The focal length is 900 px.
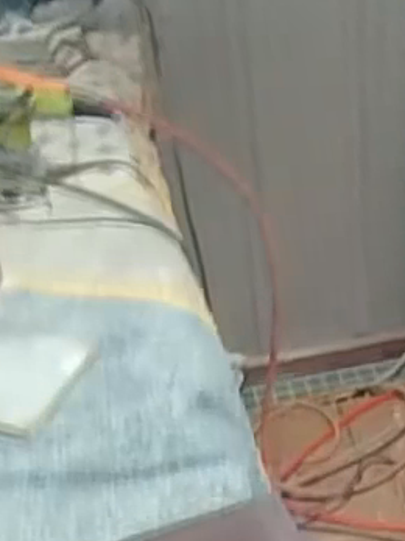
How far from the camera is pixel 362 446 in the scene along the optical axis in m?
1.751

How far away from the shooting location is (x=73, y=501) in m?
0.640

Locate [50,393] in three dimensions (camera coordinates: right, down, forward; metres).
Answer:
(-0.124, 0.102, 0.749)

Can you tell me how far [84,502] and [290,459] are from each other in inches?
47.13

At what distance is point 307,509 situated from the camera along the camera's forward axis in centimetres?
163.0

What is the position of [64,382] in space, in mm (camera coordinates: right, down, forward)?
(-114, 94, 761)

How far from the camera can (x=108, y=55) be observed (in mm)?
1643

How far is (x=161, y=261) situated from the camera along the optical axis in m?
1.016

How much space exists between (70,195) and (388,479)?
3.135ft

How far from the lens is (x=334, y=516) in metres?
1.614

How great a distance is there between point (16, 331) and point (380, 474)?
1.068m

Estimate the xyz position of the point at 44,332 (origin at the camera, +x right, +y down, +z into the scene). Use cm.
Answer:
(-14.0, 5.7, 82.2)

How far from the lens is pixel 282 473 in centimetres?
173.5

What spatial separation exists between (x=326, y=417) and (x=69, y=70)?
34.42 inches

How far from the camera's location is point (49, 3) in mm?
1517

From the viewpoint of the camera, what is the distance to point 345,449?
5.747ft
